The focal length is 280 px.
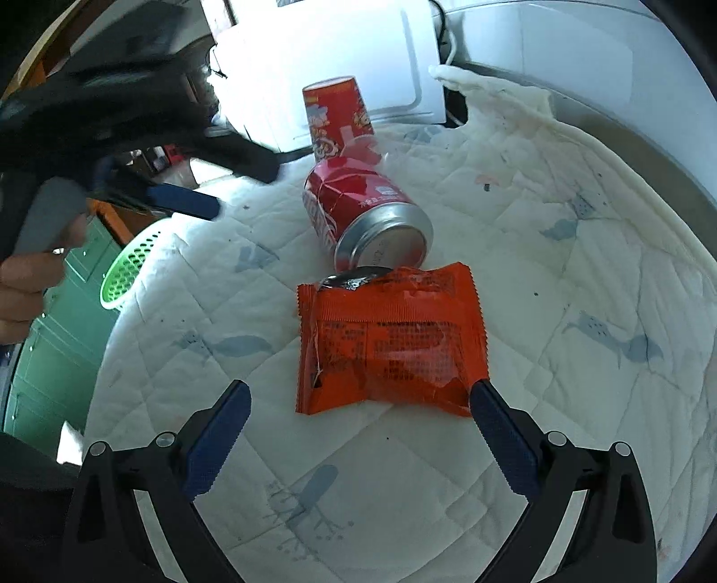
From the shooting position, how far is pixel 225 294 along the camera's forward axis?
213mm

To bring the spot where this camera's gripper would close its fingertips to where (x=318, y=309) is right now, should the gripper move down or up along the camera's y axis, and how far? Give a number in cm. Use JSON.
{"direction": "up", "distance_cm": 3.5}

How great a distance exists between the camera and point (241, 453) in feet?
0.432

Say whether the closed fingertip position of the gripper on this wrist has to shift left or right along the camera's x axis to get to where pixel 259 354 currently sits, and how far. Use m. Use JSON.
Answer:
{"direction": "left", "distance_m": 0.065}

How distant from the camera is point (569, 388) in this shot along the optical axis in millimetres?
114

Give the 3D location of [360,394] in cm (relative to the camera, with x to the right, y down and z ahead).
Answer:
(0.1, 4.6, 13.8)

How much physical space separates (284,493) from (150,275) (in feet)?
0.979

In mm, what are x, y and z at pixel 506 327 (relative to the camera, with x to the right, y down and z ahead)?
(88, 13, 147)

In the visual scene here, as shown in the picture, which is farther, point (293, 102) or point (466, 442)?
point (293, 102)

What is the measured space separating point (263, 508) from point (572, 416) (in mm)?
171

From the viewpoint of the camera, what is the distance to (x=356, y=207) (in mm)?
153

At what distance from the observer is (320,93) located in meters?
0.216

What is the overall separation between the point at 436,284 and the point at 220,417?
0.380 feet

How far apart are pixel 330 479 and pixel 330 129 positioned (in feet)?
0.989

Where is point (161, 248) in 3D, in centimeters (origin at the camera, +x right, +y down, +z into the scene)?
(-26.8, -7.8, 30.2)

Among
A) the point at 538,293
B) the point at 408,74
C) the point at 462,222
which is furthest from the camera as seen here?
the point at 408,74

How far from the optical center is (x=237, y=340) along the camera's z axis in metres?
0.181

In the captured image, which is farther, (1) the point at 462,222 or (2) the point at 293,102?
(2) the point at 293,102

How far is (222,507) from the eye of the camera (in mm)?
111

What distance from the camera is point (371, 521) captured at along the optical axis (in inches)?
3.97

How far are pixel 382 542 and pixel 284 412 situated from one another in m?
0.088

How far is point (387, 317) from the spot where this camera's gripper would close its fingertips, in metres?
0.034

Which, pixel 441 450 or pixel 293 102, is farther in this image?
pixel 293 102

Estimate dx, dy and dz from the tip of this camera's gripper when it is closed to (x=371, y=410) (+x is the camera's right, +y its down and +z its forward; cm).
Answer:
(0.6, 1.7, 0.6)

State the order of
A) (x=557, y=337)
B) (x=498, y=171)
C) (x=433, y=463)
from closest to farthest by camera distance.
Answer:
1. (x=433, y=463)
2. (x=557, y=337)
3. (x=498, y=171)

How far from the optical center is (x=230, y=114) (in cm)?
39.0
